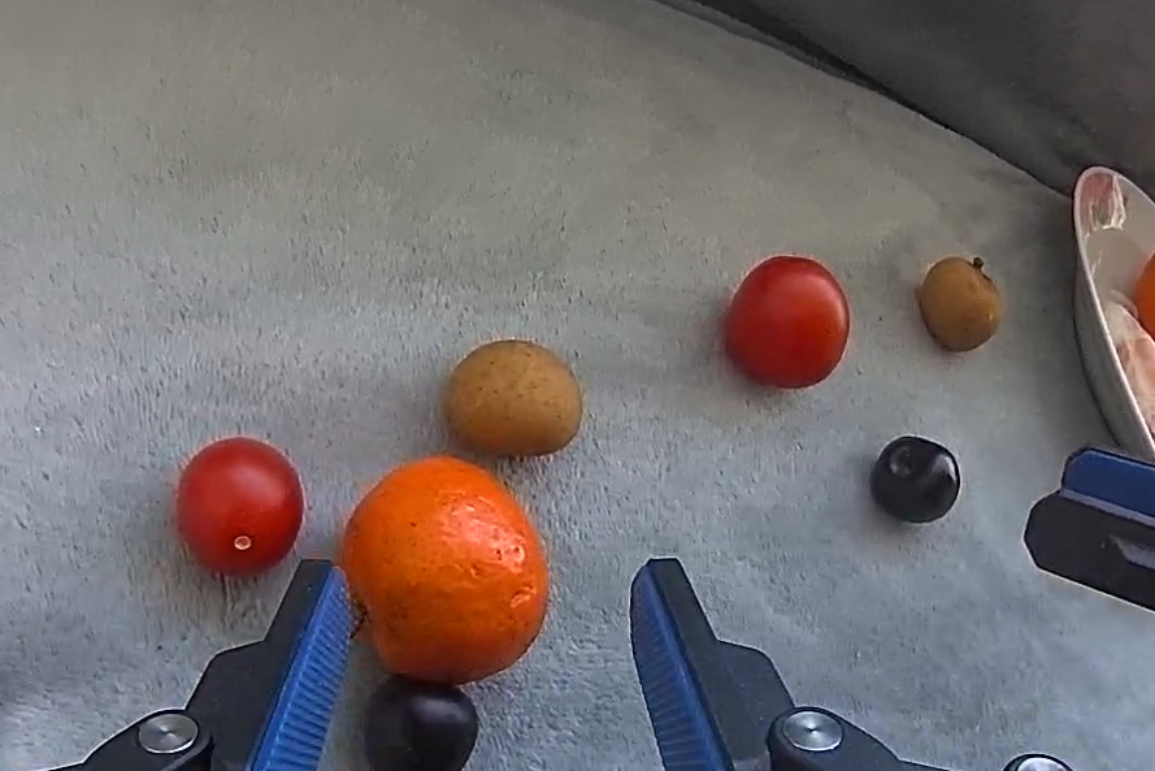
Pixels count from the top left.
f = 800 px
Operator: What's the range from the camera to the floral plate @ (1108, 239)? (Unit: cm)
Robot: 28.7 cm
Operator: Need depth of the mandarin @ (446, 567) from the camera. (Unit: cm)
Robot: 12.7 cm
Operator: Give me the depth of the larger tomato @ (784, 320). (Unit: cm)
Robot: 18.5 cm
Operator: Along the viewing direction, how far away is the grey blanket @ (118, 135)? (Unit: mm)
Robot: 174 mm
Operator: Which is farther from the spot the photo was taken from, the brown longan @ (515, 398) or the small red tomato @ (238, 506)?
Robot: the brown longan
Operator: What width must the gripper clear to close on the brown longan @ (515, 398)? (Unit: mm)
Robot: 29 mm
